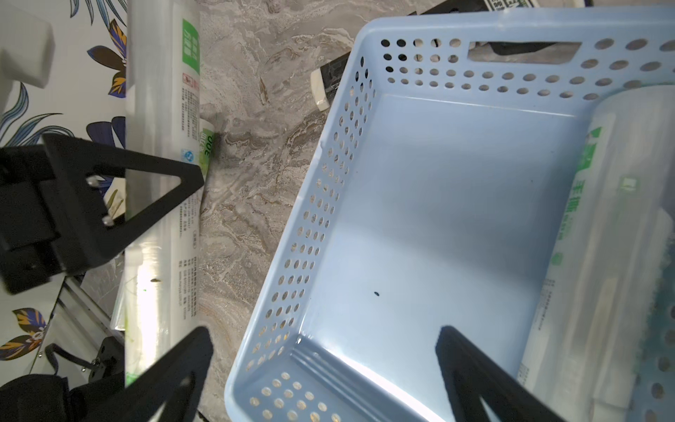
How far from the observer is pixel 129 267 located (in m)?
0.16

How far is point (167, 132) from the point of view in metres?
0.17

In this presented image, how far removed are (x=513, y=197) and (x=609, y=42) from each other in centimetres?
11.1

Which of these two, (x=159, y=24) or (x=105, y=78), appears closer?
(x=159, y=24)

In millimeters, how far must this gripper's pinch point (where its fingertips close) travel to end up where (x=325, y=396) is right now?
181

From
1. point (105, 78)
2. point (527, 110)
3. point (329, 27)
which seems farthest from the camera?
point (105, 78)

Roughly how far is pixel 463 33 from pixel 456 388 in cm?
22.3

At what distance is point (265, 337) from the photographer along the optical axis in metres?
0.21

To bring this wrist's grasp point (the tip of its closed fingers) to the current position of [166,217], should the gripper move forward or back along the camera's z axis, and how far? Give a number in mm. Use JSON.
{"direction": "forward", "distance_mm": 71}

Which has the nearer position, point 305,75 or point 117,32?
point 305,75

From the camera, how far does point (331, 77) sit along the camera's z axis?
12.39 inches

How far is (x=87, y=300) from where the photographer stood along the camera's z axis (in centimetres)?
41.9

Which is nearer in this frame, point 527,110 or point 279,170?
point 527,110

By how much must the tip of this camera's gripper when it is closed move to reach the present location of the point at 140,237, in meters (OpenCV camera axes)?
(-0.129, -0.031, 0.067)

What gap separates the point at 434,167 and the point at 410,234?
0.228ft

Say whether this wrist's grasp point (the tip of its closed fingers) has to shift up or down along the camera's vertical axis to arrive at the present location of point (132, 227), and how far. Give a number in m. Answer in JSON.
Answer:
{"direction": "up", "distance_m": 0.040}

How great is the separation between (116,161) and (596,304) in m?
0.30

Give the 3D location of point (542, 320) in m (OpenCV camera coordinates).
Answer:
(0.150, 0.074, 0.165)

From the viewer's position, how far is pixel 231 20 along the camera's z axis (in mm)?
451

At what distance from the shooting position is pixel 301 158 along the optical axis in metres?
0.32

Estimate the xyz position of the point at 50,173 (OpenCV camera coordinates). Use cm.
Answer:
(-13.9, -1.6, 11.7)

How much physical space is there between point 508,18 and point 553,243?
168 mm

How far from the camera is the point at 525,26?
0.17 metres

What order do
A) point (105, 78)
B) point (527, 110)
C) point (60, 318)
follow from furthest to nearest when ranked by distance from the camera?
point (105, 78) → point (60, 318) → point (527, 110)

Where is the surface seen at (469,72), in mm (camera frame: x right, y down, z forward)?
(131, -116, 219)

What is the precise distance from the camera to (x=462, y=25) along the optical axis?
183 millimetres

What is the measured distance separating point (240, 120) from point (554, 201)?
396 mm
